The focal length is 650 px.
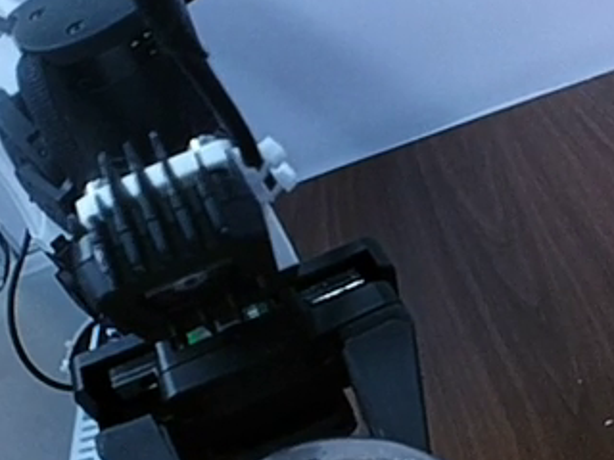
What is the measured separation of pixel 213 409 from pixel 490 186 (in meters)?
0.449

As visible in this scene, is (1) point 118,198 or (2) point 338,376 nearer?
(1) point 118,198

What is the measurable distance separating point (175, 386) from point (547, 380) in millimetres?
323

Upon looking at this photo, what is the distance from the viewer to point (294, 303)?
6.93 inches

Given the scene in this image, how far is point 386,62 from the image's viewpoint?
25.82 inches

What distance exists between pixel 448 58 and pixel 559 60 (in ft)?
0.437

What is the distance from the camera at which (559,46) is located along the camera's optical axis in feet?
2.167

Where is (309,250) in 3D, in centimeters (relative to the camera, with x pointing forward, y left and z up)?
(60.0, -0.3, -1.8)

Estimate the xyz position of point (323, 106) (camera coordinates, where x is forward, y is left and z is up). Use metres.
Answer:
(0.681, -0.017, 0.131)

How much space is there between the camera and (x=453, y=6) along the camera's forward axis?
0.622 metres

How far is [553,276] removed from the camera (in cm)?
47.4

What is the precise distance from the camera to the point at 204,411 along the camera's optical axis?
0.568 feet

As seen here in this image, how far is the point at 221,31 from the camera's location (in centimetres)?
61.6

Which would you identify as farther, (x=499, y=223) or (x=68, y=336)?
(x=68, y=336)

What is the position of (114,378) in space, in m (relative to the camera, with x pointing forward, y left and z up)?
(0.177, 0.055, -0.042)

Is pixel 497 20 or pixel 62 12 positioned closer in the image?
pixel 62 12

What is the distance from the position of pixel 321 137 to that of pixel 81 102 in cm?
52.4

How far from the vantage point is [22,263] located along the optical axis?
71.4cm

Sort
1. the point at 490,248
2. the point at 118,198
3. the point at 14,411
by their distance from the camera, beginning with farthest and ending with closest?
the point at 14,411 → the point at 490,248 → the point at 118,198

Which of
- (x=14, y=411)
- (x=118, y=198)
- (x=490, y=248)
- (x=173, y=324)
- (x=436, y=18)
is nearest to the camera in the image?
(x=118, y=198)

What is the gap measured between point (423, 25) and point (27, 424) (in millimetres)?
552

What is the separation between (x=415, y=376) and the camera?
163mm

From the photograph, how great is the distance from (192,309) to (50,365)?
531 mm
